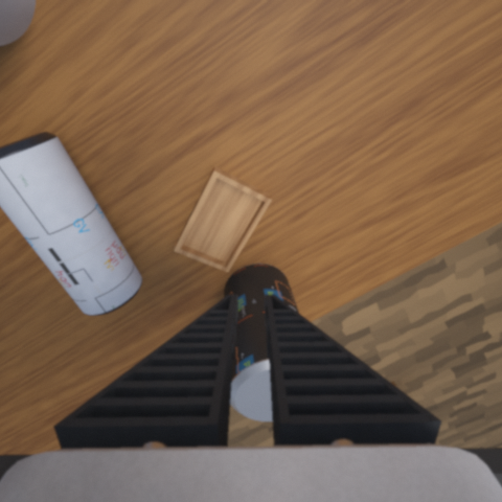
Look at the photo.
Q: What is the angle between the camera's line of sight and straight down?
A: around 31 deg
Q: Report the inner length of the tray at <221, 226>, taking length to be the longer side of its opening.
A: around 0.071 m
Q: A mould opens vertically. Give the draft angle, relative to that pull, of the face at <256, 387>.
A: around 90 deg
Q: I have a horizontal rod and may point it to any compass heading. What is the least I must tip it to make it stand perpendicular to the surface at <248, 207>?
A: around 90 deg
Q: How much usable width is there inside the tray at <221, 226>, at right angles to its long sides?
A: around 0.044 m
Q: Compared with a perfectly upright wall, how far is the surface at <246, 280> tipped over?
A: around 0 deg
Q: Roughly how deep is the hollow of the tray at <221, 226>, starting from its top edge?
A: around 0.009 m
